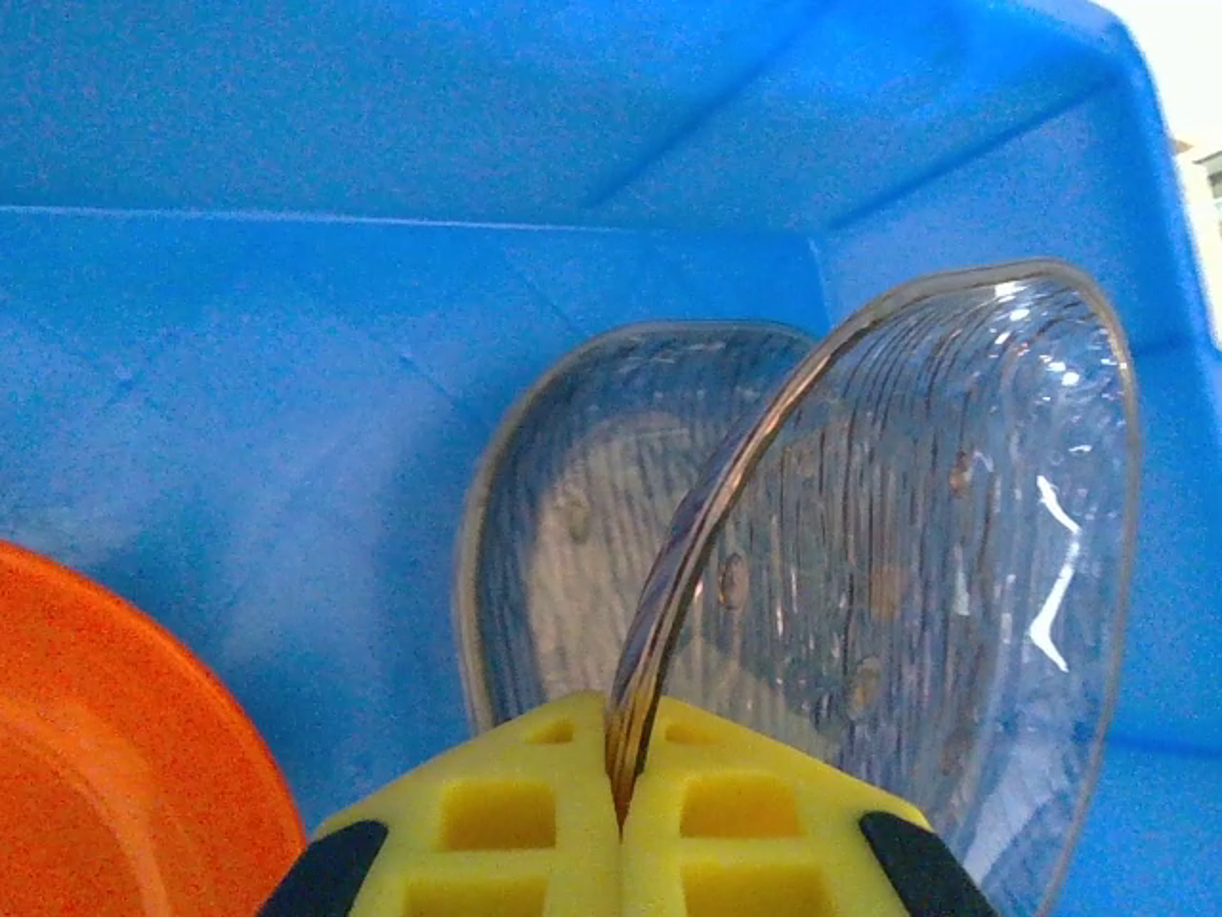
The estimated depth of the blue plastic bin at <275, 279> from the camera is 14.3cm.
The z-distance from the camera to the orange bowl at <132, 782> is 10.9cm.
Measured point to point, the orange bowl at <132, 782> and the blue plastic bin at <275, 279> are 8.8cm apart.
